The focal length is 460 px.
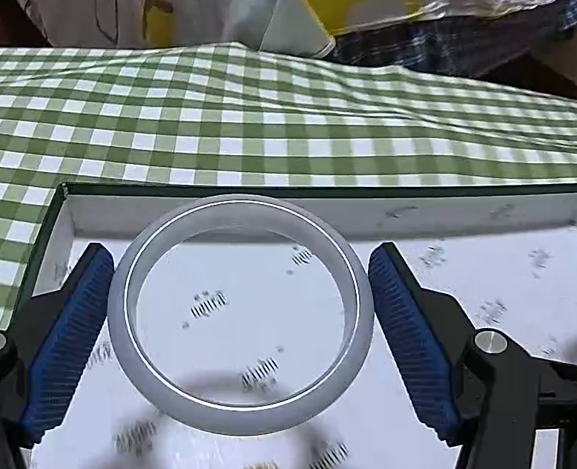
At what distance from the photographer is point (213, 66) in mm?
368

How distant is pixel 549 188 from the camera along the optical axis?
25.9 centimetres

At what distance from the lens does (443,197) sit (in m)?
0.25

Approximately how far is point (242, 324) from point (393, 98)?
28.3 centimetres

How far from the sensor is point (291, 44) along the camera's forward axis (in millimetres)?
426

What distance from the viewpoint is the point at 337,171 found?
0.948 ft

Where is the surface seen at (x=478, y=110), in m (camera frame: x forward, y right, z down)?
(0.412, 0.190, -0.113)

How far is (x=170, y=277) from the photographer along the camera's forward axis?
0.22 metres

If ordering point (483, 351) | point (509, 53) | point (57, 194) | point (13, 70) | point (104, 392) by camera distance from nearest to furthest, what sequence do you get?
point (483, 351) < point (104, 392) < point (57, 194) < point (13, 70) < point (509, 53)

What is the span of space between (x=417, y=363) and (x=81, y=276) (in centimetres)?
7.6

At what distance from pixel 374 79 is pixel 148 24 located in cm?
34.7

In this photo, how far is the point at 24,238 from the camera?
8.68 inches

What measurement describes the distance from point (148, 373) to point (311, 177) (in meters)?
0.20

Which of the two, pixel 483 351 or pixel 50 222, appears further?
pixel 50 222

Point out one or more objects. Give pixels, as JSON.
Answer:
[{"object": "pale grey bangle", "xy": [239, 415]}]

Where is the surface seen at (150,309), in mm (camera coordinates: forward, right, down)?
(208, -63, 37)

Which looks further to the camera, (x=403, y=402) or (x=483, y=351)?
(x=403, y=402)

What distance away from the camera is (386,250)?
4.59 inches
